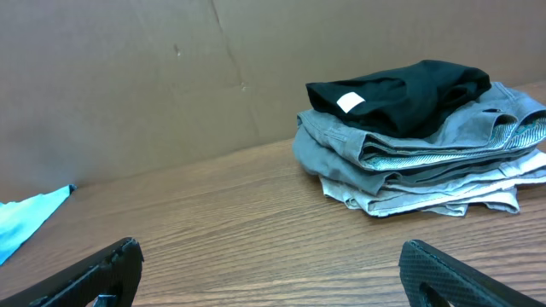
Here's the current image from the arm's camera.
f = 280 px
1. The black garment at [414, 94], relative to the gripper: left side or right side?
right
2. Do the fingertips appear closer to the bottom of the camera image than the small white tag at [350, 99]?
yes
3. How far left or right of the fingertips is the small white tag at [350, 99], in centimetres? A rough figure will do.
right 12cm
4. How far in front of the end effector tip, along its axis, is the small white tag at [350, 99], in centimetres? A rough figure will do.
34cm
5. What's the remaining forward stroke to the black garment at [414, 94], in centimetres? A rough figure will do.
28cm
